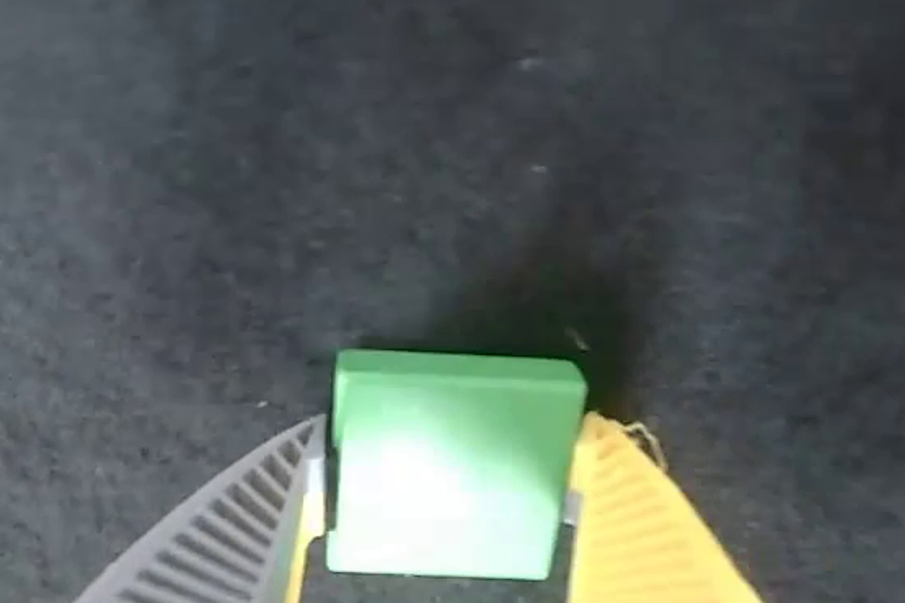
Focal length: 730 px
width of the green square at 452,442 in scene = 4 cm.
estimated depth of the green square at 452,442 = 12 cm.
